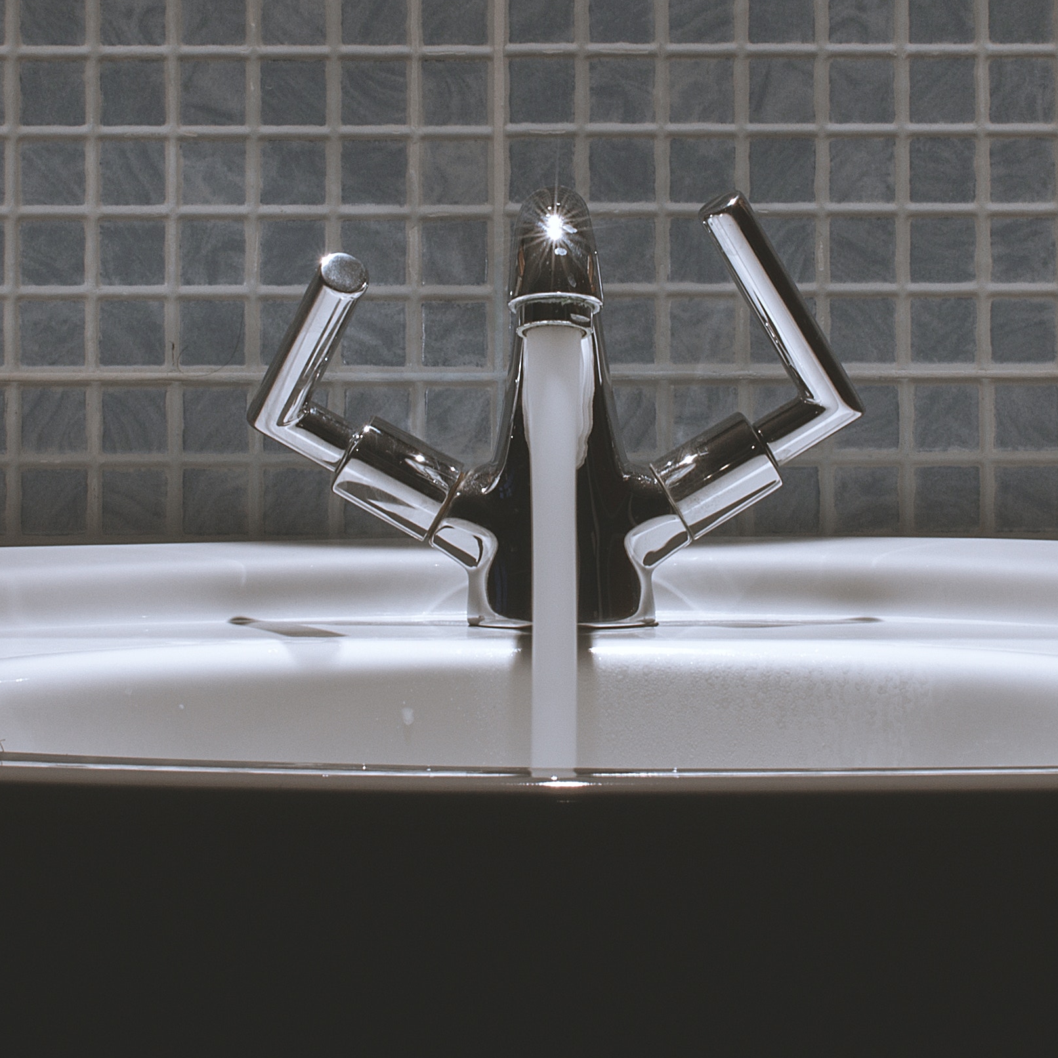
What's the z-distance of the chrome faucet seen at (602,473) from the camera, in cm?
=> The camera is 63 centimetres from the chrome faucet seen at (602,473).
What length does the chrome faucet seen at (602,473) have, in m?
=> 0.19 metres end to end.
